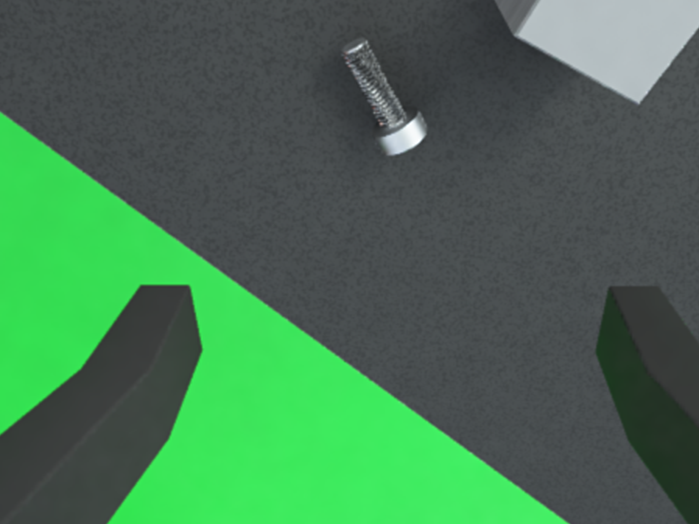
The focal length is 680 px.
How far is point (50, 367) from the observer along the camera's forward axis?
1189 mm

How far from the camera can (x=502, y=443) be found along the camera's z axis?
0.36m

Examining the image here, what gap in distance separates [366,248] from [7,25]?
15.3 cm

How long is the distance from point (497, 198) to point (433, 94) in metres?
0.05

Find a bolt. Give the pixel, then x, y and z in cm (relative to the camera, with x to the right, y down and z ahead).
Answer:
[391, 114], at (1.5, -5.2, 23.6)

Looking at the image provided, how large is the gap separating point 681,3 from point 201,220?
0.622 feet

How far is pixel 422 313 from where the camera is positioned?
30.6cm

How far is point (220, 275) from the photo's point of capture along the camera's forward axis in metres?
1.06

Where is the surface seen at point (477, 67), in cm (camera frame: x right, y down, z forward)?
(4.6, -7.0, 23.8)

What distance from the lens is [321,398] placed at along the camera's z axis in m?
1.22

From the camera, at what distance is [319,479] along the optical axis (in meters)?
1.35

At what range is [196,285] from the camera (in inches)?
42.29

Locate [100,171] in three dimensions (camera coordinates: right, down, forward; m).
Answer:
(-0.096, -0.035, 0.269)

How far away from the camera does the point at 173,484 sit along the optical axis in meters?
1.37
